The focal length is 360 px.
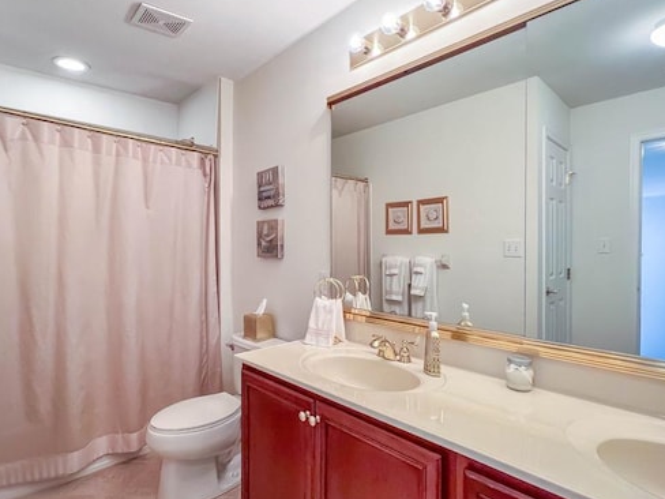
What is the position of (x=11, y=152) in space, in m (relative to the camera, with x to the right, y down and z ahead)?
(-1.58, -0.47, 1.78)

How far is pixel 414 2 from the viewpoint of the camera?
151 cm

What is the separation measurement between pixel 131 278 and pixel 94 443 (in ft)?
3.07

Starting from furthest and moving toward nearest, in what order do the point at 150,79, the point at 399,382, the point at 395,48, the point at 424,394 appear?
1. the point at 150,79
2. the point at 395,48
3. the point at 399,382
4. the point at 424,394

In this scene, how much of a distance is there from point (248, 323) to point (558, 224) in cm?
159

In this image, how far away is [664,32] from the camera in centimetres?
101

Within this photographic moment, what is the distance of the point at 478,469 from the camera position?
752 mm

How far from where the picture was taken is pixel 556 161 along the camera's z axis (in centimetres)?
116

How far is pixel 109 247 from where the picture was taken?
2.04 m

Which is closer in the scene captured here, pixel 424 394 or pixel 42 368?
pixel 424 394

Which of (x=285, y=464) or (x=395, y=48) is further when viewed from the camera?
(x=395, y=48)

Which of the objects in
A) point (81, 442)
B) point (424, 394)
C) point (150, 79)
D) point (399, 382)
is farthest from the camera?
point (150, 79)

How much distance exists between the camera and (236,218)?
2444mm

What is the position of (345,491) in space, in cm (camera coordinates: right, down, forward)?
(4, 69, 100)

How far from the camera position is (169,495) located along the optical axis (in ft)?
5.40

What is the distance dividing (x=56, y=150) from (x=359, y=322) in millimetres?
1795

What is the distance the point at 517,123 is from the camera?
1.25 meters

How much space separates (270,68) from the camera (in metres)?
2.21

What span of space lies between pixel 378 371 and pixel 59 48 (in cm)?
241

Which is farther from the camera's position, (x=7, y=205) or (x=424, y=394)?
(x=7, y=205)

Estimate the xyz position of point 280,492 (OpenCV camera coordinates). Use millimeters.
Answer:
(-184, 852, 1214)

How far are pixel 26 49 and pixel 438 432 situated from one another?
9.09ft

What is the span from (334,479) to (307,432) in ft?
0.51
